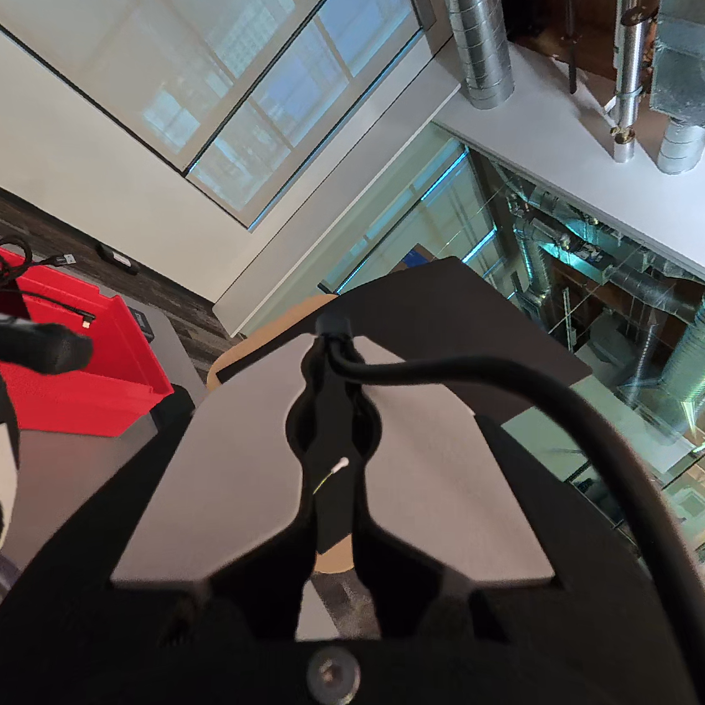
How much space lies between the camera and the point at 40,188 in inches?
103.70

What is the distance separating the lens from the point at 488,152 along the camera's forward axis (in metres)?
3.328

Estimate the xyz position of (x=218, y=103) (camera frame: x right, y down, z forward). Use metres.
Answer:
(-0.900, -1.653, 2.997)

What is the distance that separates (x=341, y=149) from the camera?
3.697 metres

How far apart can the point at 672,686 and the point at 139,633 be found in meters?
0.066

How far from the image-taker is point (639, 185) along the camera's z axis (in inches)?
108.39

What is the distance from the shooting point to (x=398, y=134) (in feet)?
11.730

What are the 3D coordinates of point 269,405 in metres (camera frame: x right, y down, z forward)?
(-0.018, 0.012, 0.098)

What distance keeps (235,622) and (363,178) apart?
3830 millimetres

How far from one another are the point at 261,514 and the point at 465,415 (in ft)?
0.157

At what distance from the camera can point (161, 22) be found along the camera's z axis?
2.553 metres

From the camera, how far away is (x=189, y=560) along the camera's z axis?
6.5 cm

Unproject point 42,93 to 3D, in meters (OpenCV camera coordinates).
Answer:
(-1.662, -1.381, 2.379)

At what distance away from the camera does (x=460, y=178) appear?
16.090ft

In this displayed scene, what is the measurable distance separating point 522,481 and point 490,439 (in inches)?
0.45

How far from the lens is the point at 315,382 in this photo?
12.1 centimetres
